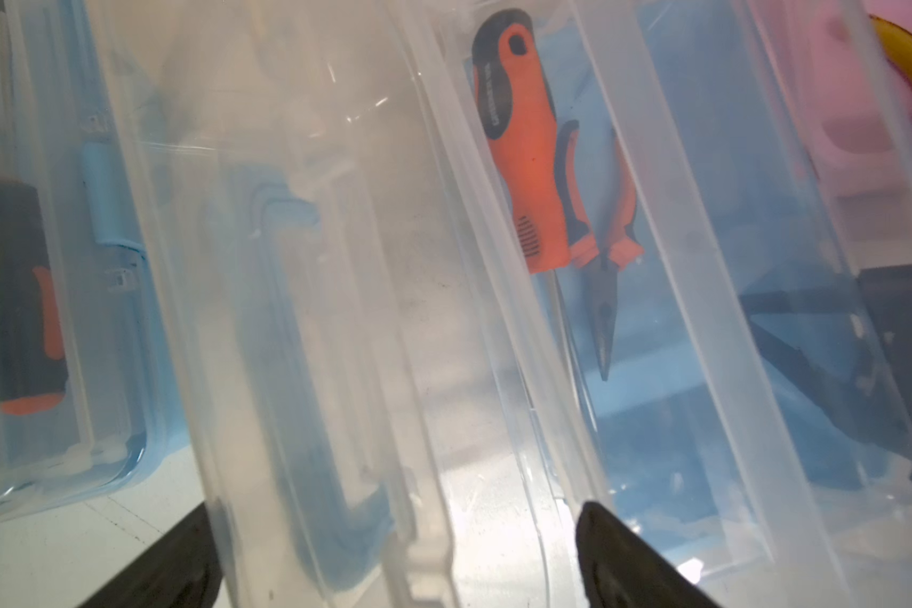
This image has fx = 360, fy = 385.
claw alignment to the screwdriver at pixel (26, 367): 0.156 metres left, 0.004 metres up
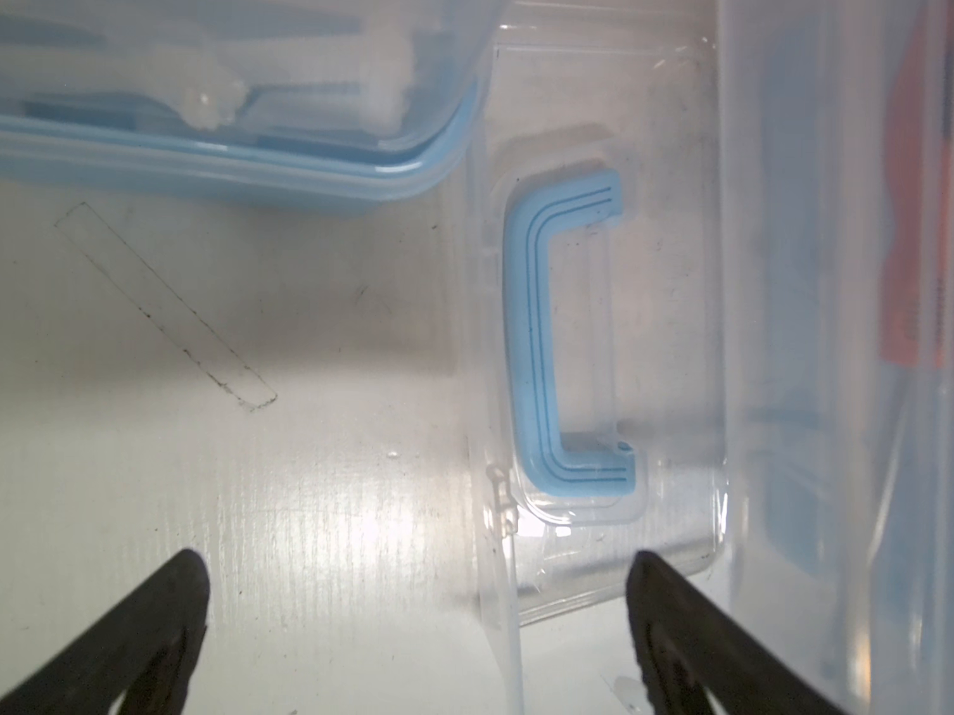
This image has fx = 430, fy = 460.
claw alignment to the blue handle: 0.073 metres right, 0.051 metres up
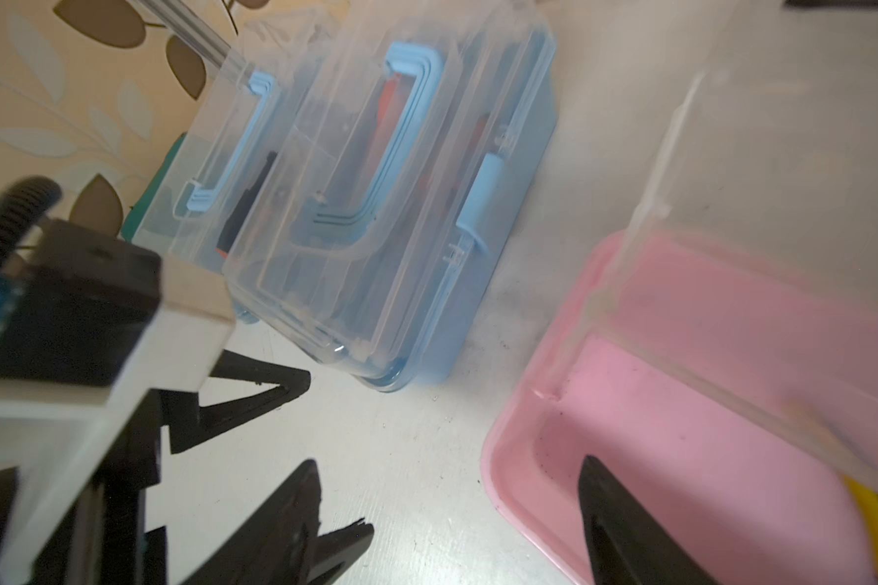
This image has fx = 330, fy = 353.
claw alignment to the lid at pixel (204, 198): 0.200 metres left, 0.029 metres up
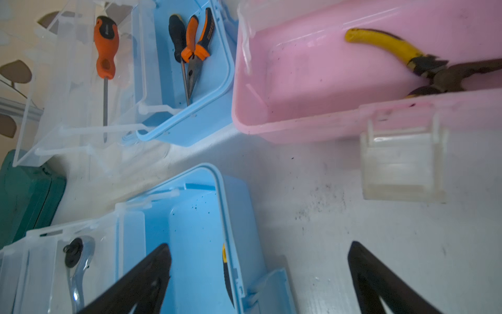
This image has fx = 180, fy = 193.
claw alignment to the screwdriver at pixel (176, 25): 0.136 metres left, 0.141 metres up
